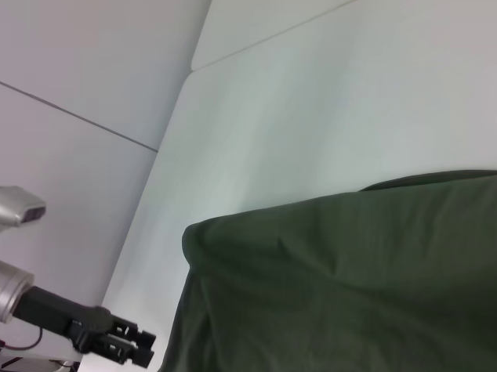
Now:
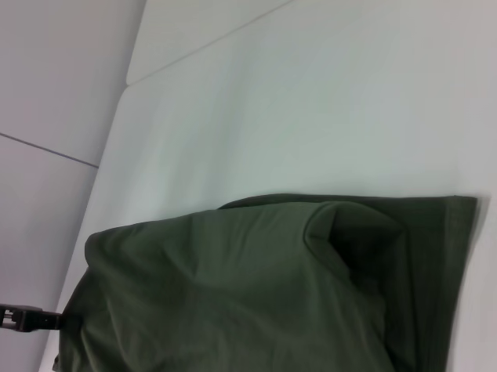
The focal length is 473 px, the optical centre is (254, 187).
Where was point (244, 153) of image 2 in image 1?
[318, 147]
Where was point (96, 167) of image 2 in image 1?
[155, 151]
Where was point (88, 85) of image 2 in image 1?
[154, 69]
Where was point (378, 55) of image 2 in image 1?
[484, 50]
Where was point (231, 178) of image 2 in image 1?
[301, 173]
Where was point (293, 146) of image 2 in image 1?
[375, 144]
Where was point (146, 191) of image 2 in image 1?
[206, 179]
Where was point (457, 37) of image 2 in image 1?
out of view
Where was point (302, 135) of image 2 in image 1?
[387, 133]
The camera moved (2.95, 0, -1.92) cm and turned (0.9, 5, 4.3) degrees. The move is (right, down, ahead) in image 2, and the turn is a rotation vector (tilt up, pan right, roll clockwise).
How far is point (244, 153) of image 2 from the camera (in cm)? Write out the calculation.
Same point in image 1: (318, 147)
Lens distortion: small
Without the rotation = (318, 147) rotated by (-0.9, -5, -4.3) degrees = (273, 152)
Disparity in x = 273 − 244 = 29 px
Pixels from centre = 273 − 254 = 19 px
Depth = (focal length × move right − pixels from centre × move ahead) / disparity = (473 × 2.95 − 19 × (-1.92)) / 29 = (1395.35 − (-36.48)) / 29 = 1431.83 / 29 = 49.4 cm
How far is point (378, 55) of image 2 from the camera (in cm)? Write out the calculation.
Same point in image 1: (484, 50)
Lens distortion: small
Without the rotation = (484, 50) rotated by (-0.9, -5, -4.3) degrees = (424, 48)
Disparity in x = 424 − 378 = 46 px
Pixels from centre = 424 − 254 = 170 px
Depth = (focal length × move right − pixels from centre × move ahead) / disparity = (473 × 2.95 − 170 × (-1.92)) / 46 = (1395.35 − (-326.4)) / 46 = 1721.75 / 46 = 37.4 cm
